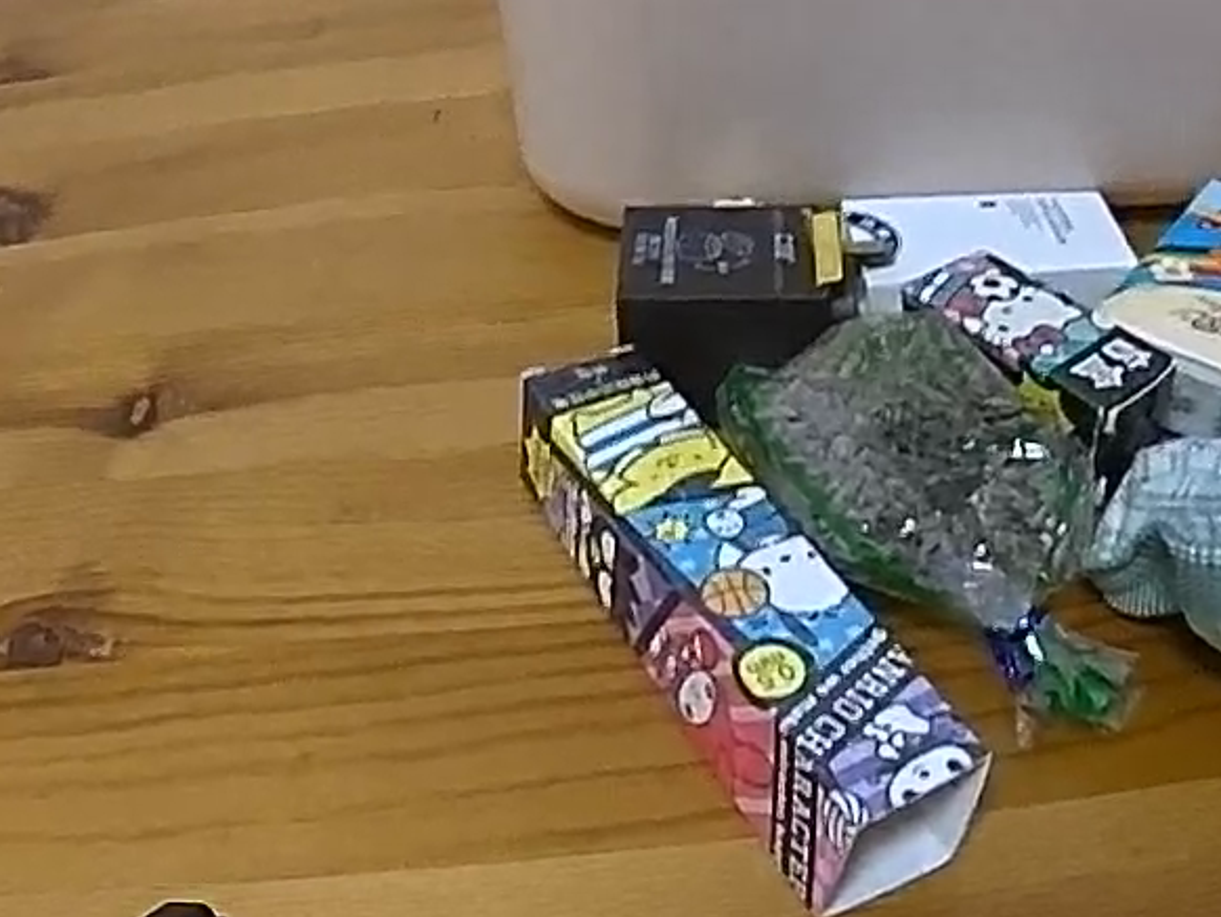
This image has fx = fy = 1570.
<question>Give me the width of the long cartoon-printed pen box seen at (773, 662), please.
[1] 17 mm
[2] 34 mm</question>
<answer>2</answer>
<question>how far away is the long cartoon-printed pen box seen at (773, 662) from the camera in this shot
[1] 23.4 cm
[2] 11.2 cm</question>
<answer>1</answer>
